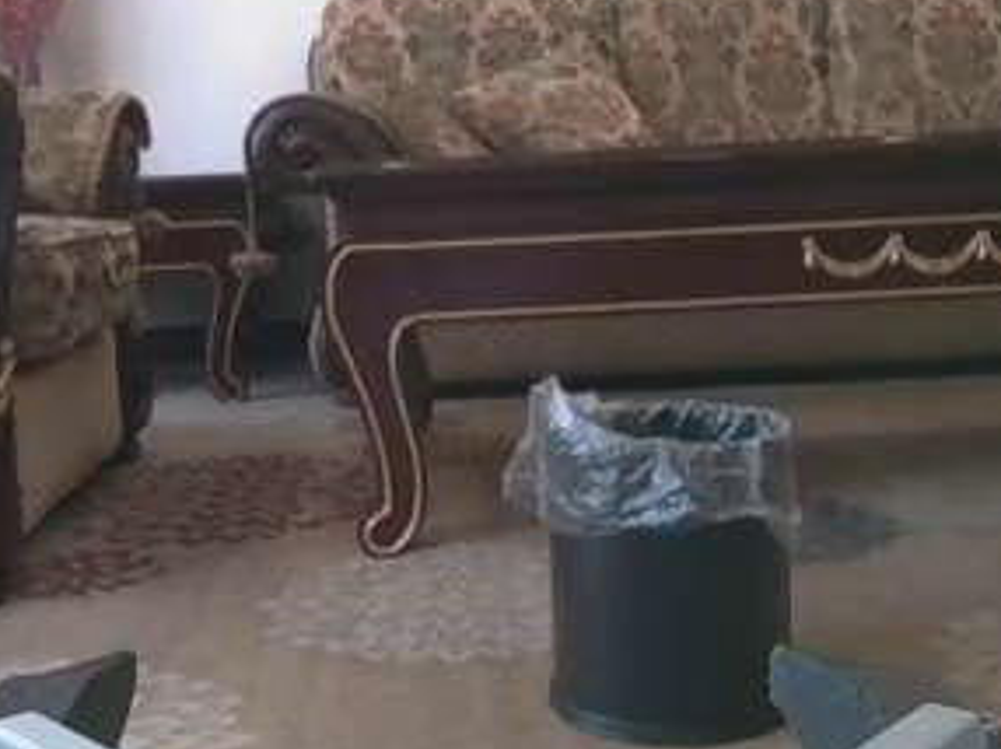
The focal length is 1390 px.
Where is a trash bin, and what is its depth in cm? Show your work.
Location: (666, 498)
Edge pixels: (552, 560), (789, 567)
Apparent size = √((789 - 552)² + (567 - 560)²) = 237 px
Physical size ≈ 20.5 cm
Depth = focal length · physical size / apparent size = 1390 · 20.5 / 237 = 120.2 cm
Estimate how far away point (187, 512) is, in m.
2.131
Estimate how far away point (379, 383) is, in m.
1.794
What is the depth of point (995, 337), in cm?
292.8
